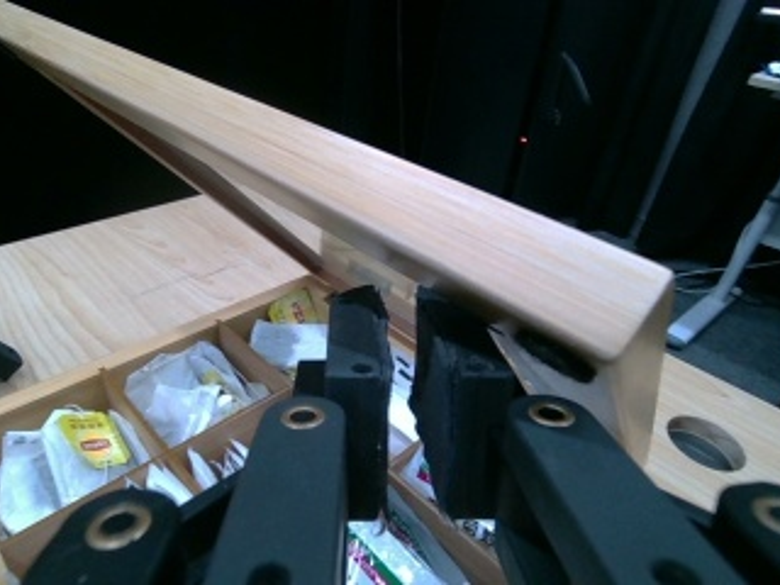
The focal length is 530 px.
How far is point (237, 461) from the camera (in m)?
0.242
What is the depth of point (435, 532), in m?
0.221
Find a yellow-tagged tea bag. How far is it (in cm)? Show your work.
Location: (88, 430)
Edge pixels: (79, 452), (110, 421)
Span in pixels = √((110 − 79)² + (452 − 421)²) = 44 px
Real span ≈ 2.1 cm
Depth = focal length × real span ÷ span in pixels = 530 × 2.1 ÷ 44 = 25.3 cm
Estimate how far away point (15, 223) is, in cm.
86.3
